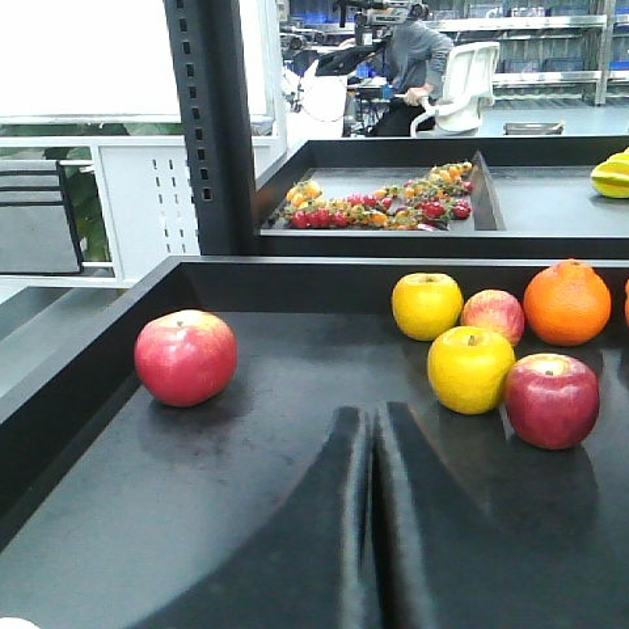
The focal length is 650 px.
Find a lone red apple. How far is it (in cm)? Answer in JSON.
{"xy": [186, 358], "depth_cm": 60.5}
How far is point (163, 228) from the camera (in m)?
2.483
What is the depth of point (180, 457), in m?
0.572
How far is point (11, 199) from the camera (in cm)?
244.5
